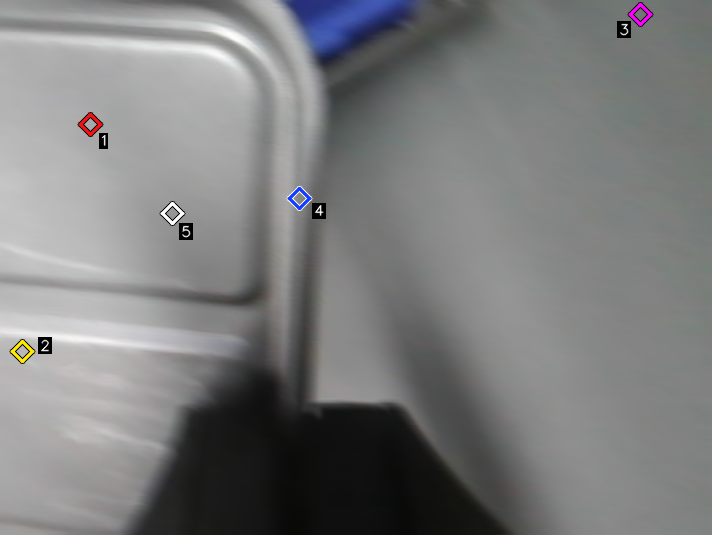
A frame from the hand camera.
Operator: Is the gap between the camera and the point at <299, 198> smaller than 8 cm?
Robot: no
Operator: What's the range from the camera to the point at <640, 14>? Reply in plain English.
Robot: It's roughly 98.0 cm from the lens.
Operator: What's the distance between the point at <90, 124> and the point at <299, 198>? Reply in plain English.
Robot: Somewhere around 3.1 cm.
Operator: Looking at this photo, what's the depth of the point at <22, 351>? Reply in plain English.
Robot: Somewhere near 11.9 cm.
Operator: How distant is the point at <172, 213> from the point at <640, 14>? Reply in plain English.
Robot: That's roughly 97.4 cm.
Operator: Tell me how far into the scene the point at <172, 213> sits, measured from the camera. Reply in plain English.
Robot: It's roughly 11.5 cm from the lens.
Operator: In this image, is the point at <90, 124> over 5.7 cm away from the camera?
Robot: yes
